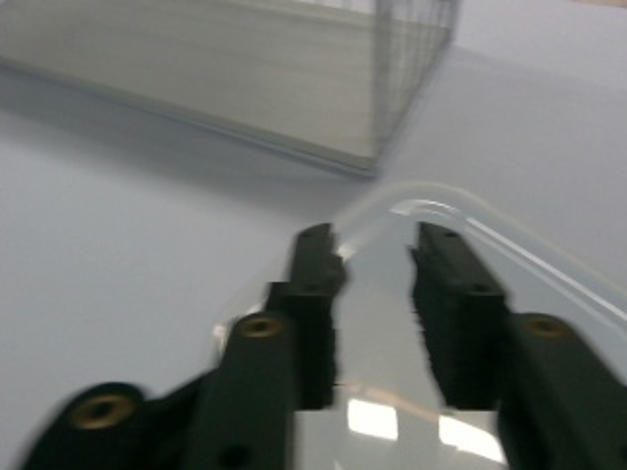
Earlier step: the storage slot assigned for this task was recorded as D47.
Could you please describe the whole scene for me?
Two dark gripper fingers reach in from the bottom of the view over a clear, shiny, tray-like object with rounded corners on a pale surface. Behind it is part of another clear-edged object with a flat greyish base and what look like thin upright bars on one side. The picture is rather blurry.

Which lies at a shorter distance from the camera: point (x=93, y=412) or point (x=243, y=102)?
point (x=93, y=412)

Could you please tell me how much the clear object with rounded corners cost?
I'm sorry, but I can't tell its price from the photo.

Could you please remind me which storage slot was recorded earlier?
The storage slot recorded earlier was D47.

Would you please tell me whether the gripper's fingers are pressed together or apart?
The gripper's fingers are apart, with a gap between them.

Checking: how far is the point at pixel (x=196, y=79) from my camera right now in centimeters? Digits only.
30.1

